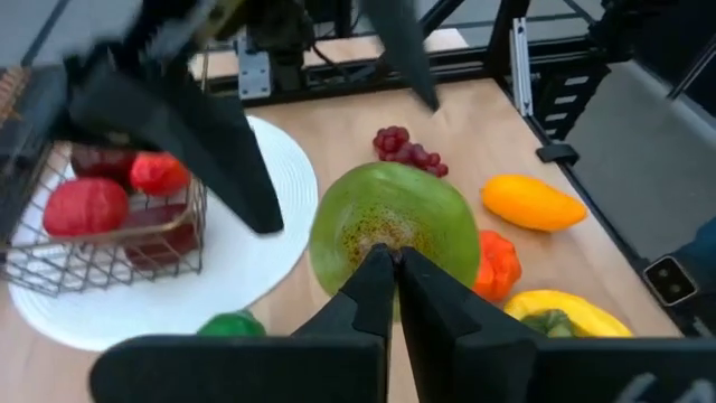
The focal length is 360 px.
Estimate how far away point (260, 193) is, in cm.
12.7
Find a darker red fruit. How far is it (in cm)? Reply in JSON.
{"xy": [87, 203], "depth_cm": 38.4}
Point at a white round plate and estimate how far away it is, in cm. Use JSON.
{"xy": [91, 319], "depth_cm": 37.7}
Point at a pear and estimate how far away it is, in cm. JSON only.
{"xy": [388, 205], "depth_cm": 13.6}
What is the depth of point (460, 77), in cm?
63.8
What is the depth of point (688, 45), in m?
1.843
